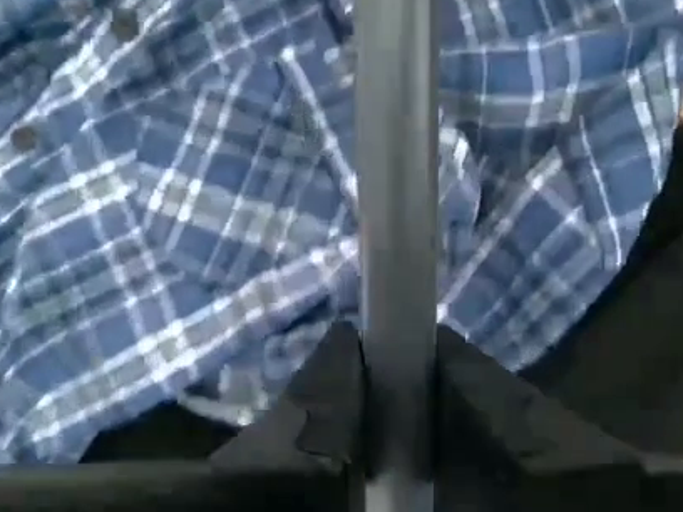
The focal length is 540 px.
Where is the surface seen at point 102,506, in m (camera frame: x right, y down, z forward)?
(-0.015, 0.016, 0.034)

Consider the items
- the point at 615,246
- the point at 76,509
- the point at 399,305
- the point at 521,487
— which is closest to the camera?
the point at 76,509

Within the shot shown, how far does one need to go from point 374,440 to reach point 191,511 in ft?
0.184

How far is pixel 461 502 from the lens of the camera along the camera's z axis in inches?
3.10

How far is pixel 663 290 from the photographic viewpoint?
272 mm

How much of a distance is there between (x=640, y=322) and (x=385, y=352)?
235 millimetres

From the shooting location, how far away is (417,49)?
79mm

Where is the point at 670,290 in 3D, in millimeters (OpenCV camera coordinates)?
(167, 17, 272)

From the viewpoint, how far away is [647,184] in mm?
253

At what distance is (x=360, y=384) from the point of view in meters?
0.078

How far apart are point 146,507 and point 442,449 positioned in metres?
0.061

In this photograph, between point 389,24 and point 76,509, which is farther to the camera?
point 389,24

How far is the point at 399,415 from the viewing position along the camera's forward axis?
3.36 inches

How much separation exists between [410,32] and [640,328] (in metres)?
0.248

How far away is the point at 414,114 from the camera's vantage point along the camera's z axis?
0.266 feet

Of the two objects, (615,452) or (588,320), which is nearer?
(615,452)

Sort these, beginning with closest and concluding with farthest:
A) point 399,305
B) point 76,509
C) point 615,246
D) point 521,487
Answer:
point 76,509
point 521,487
point 399,305
point 615,246

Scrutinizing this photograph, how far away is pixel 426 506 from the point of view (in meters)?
0.089

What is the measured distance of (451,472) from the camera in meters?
0.082

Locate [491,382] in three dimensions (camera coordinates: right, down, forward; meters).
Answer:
(0.021, 0.018, 0.077)

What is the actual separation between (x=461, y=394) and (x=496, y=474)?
0.043 ft

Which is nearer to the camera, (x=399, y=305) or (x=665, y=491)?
(x=665, y=491)
